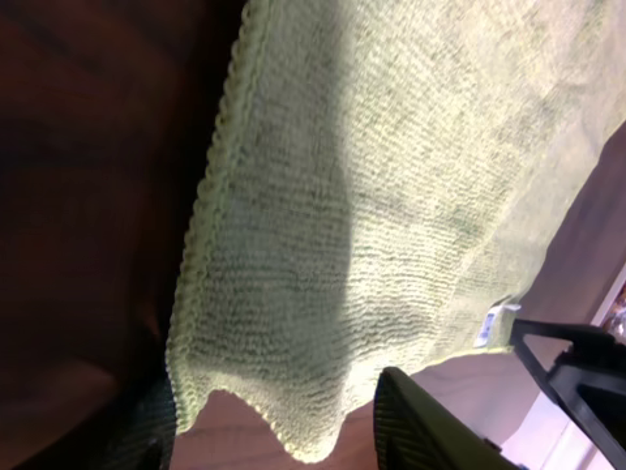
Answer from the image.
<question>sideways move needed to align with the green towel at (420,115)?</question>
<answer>Right: 4.4 centimetres.</answer>
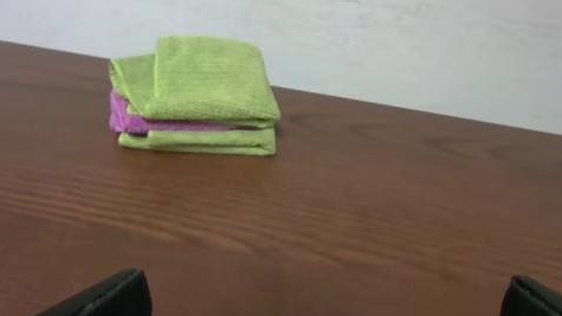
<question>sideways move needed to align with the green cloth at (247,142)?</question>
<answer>Left: 8.4 centimetres.</answer>
